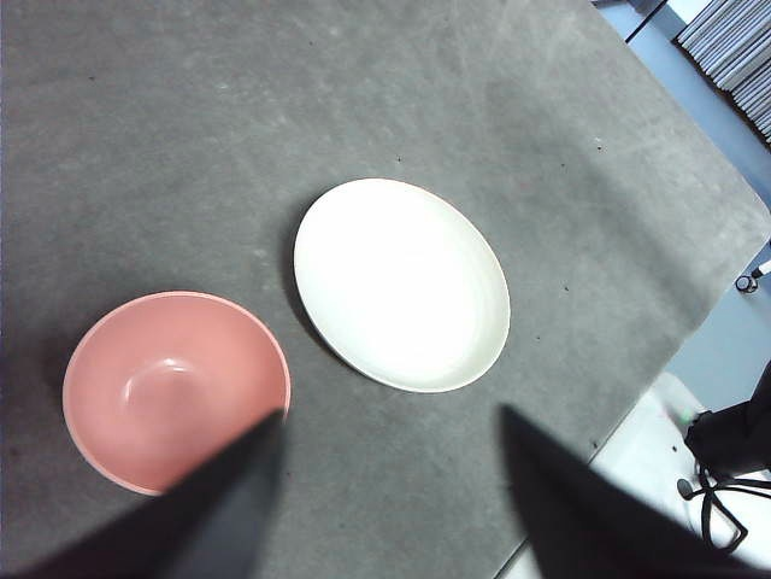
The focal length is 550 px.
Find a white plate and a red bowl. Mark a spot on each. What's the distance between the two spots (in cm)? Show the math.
White plate: at (402, 282), depth ≈ 47.8 cm
Red bowl: at (177, 370), depth ≈ 36.3 cm
Gap across the image ≈ 16.2 cm
Depth gap = 47.8 - 36.3 = 11.5 cm
Straight-line distance = √(gap across the image² + depth gap²) = √(16.2² + 11.5²) = 19.9 cm
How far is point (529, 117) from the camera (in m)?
0.69
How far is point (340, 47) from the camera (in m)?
0.59
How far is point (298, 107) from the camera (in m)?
0.53
